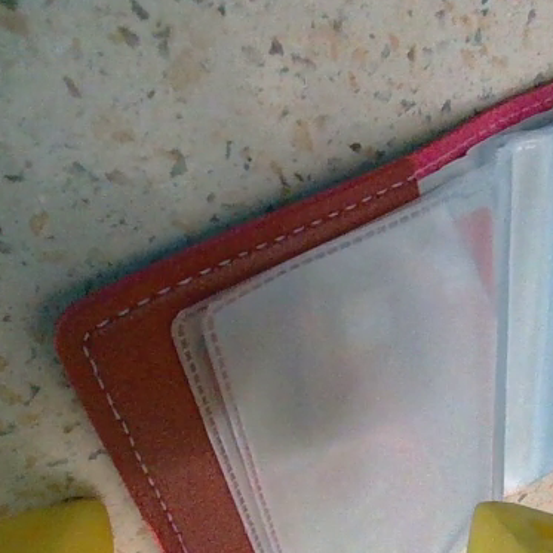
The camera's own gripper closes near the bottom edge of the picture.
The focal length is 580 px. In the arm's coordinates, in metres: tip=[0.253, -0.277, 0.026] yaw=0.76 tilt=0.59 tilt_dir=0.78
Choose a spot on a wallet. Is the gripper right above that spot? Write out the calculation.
Wallet: pixel (362, 363)
Going straight down, the gripper lands at: (263, 502)
Gap right in the image ≈ 0.019 m
Gap up in the image ≈ 0.022 m
Image right, in the arm's axes = (cos(yaw), sin(yaw)) = (cos(0.76), sin(0.76)) = (0.725, 0.689)
Image up, in the arm's axes = (-sin(yaw), cos(yaw)) = (-0.689, 0.725)
Move = gap right × image right + gap up × image up = 0.019 × (0.725, 0.689) + 0.022 × (-0.689, 0.725) = (-0.001, 0.029) m
Goal = tip + move = (0.253, -0.277) + (-0.001, 0.029) = (0.252, -0.248) m
Distance to move = √((-0.001)² + 0.029²) = 0.029 m
Lined up (within 0.02 m)? 0.029 ≥ 0.02, so no
